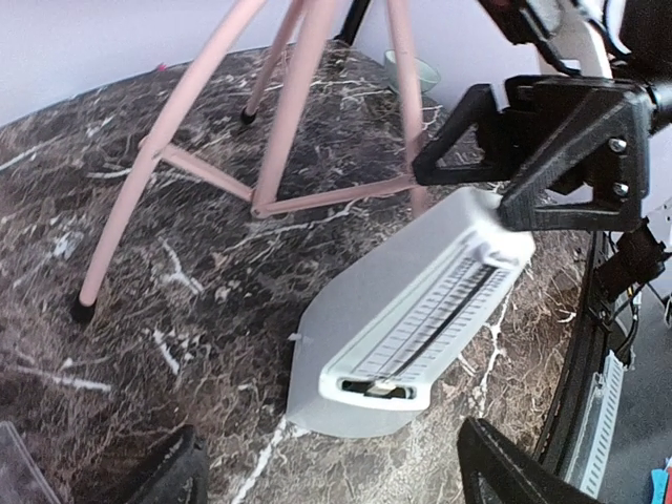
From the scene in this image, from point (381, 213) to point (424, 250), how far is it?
268mm

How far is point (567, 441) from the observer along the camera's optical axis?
11.96 inches

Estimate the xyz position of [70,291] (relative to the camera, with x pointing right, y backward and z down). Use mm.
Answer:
(-216, -249, 32)

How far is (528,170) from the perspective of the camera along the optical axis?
124 millimetres

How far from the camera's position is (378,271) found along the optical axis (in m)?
0.192

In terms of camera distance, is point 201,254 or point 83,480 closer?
point 83,480

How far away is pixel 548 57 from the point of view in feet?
0.492

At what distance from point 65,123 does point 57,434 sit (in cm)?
36.1

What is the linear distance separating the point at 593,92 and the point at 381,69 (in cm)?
66.7

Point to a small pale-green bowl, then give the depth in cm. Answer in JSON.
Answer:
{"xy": [427, 77], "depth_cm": 63.4}

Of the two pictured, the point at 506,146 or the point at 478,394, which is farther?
the point at 478,394

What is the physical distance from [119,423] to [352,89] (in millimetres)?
597

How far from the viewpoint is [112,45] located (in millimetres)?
397

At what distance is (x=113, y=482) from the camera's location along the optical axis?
18.2 cm

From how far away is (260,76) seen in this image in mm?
332

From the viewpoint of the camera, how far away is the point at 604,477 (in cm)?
28.2

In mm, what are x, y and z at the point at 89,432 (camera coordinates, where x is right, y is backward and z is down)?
(-170, -196, 128)
